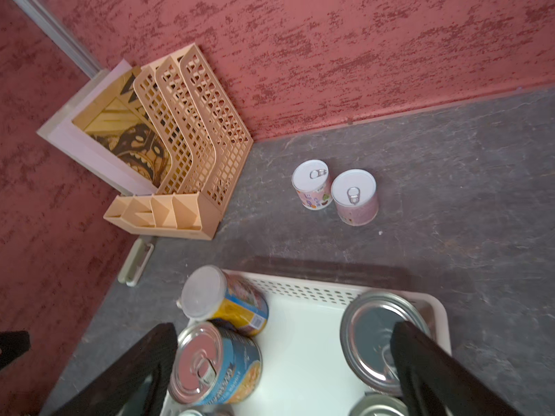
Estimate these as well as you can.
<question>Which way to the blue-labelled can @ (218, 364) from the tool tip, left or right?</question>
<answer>Left</answer>
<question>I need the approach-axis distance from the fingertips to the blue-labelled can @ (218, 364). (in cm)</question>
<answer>Approximately 11.1 cm</answer>
